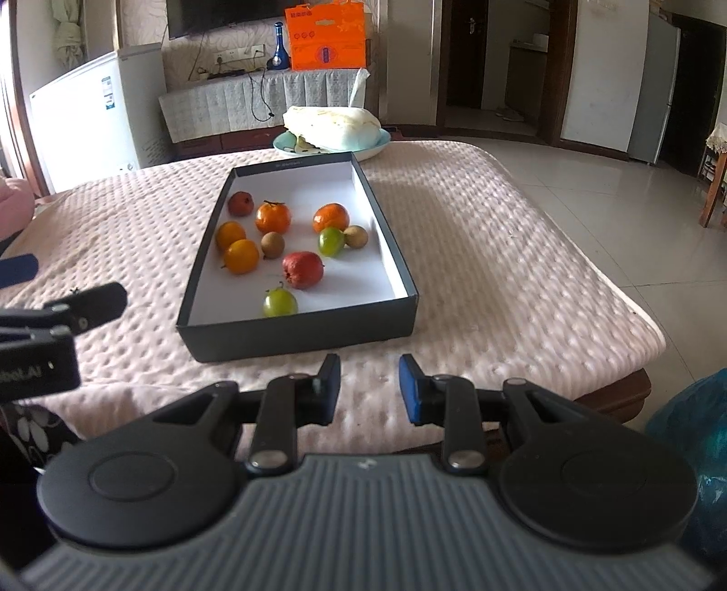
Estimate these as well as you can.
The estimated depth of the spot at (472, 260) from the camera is 33.1 centimeters.
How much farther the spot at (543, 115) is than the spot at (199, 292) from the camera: 201.6 centimeters.
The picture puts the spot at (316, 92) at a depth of 159.8 centimeters.
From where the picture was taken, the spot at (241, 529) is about 3.7 centimeters away.
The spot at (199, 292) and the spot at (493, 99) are 371.3 centimeters apart.
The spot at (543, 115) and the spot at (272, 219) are 278.4 centimeters apart.
